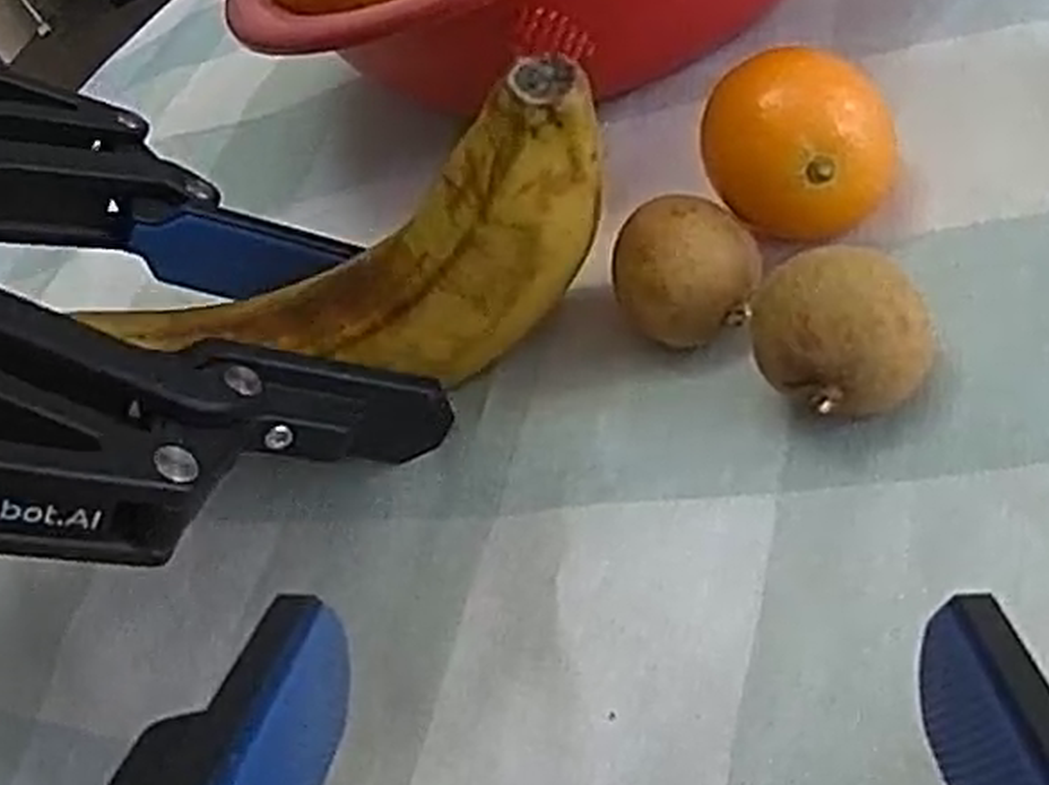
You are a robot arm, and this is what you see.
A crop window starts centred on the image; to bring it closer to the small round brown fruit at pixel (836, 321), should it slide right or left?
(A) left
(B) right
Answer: B
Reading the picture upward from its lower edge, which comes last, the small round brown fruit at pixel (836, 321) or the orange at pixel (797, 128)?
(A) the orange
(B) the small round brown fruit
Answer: A
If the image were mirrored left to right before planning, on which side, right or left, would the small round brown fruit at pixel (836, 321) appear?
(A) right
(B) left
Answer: B
